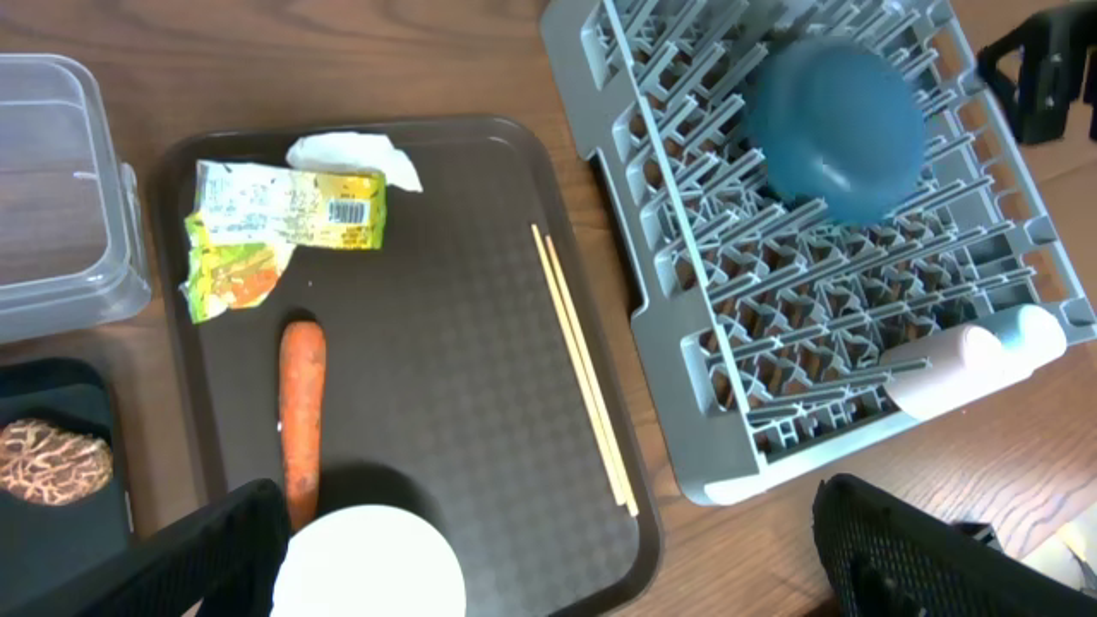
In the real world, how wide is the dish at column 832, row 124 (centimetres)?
18.4 centimetres
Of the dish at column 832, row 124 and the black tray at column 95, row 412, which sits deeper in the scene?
The dish
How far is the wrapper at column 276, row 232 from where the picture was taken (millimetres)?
378 millimetres
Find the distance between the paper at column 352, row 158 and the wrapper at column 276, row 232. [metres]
0.080 metres
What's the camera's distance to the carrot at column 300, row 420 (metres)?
0.360 metres
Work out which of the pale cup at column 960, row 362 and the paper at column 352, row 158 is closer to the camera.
The paper
